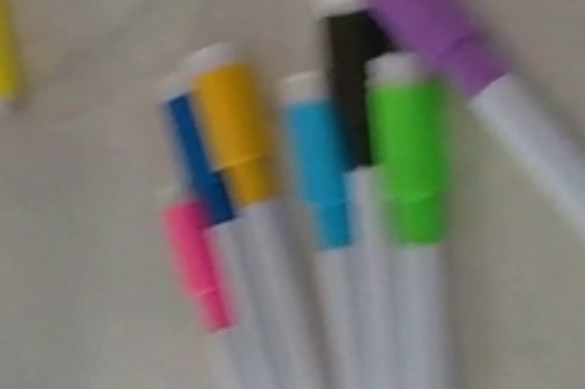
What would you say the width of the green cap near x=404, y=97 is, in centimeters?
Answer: about 1.5 cm
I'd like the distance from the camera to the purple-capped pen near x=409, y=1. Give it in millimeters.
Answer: about 194 mm
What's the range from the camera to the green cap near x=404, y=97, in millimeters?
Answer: about 199 mm
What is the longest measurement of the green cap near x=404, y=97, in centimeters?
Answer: about 4.1 cm
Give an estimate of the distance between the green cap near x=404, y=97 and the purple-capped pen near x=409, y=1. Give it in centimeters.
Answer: about 2.0 cm
